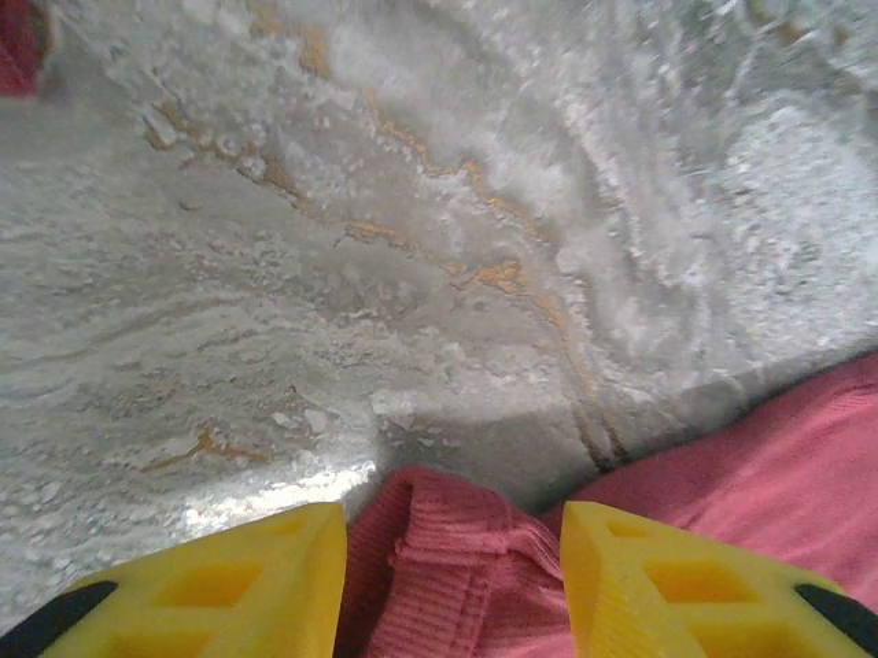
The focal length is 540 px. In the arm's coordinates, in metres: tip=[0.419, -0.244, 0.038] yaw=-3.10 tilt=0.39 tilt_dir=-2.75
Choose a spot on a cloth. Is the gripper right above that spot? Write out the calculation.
Cloth: at (456, 572)
Going straight down, the gripper lands at: (424, 483)
Offset right in the image ≈ 0.004 m
Offset up in the image ≈ -0.016 m
Image right, in the arm's axes = (cos(yaw), sin(yaw)) = (cos(-3.10), sin(-3.10)) = (-0.999, -0.042)
Image up, in the arm's axes = (-sin(yaw), cos(yaw)) = (0.042, -0.999)
Move = offset right × image right + offset up × image up = 0.004 × (-0.999, -0.042) + (-0.016) × (0.042, -0.999) = (-0.005, 0.016) m
New position = tip + move = (0.419, -0.244) + (-0.005, 0.016) = (0.414, -0.228) m
Length of the move = √((-0.005)² + 0.016²) = 0.017 m
Lined up (within 0.02 m)? 0.017 < 0.02, so yes
